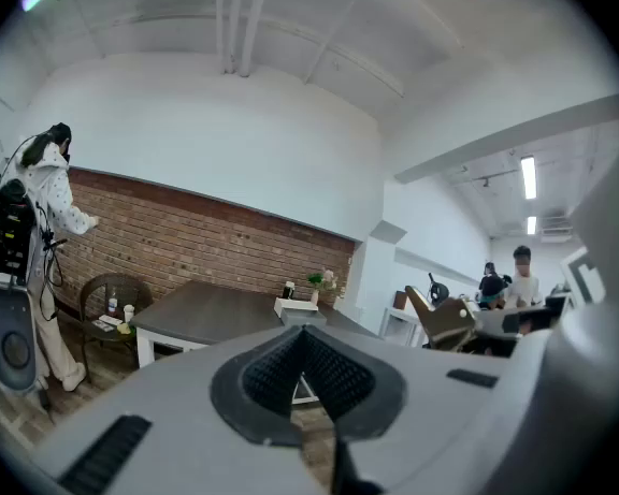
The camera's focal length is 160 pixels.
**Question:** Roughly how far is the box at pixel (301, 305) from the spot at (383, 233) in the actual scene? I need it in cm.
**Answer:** 107.2

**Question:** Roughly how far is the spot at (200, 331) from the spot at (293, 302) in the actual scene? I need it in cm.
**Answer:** 60.7

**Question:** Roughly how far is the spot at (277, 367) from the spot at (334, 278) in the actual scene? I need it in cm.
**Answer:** 128.1

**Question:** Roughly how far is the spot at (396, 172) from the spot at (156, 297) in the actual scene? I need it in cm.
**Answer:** 248.0

